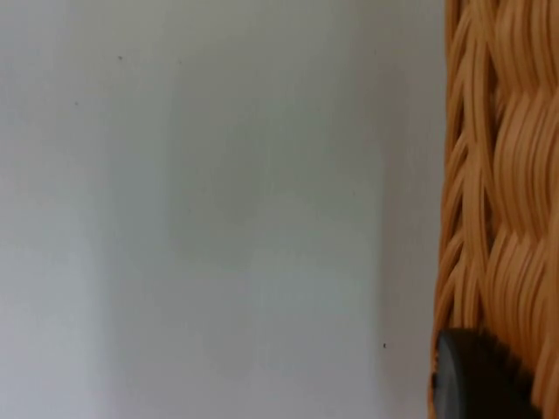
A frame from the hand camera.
Question: Which one is closer up, point x=106, y=250 or point x=282, y=279?
Answer: point x=106, y=250

Question: Would point x=197, y=203 be more than 0.39 meters from the camera in this shot?
Answer: no

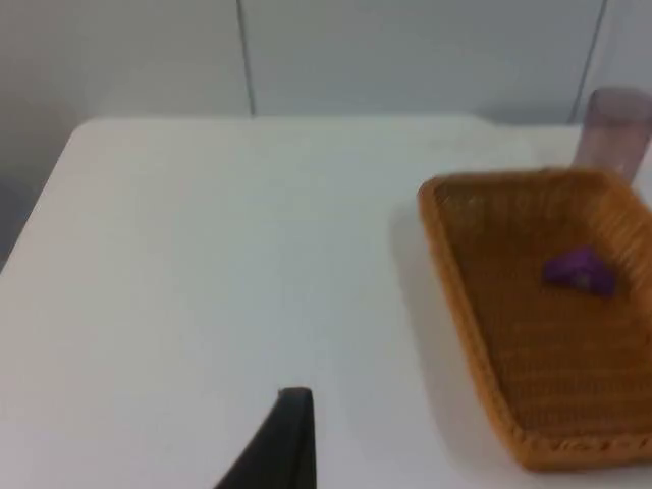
Question: Which one is closer up, point x=469, y=88 or point x=383, y=385?
Answer: point x=383, y=385

Question: Would point x=507, y=316 be more than 0.26 meters from the camera in this shot?
Answer: yes

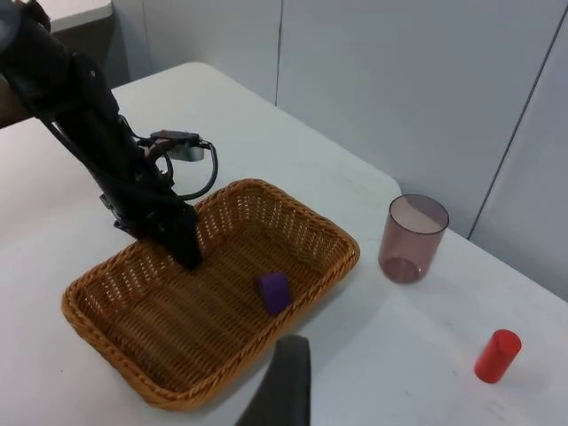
Question: Which one is closer up, point x=177, y=73 or point x=497, y=163?
Answer: point x=497, y=163

Question: Would point x=152, y=24 be more than 3 meters from the camera in this shot?
Answer: no

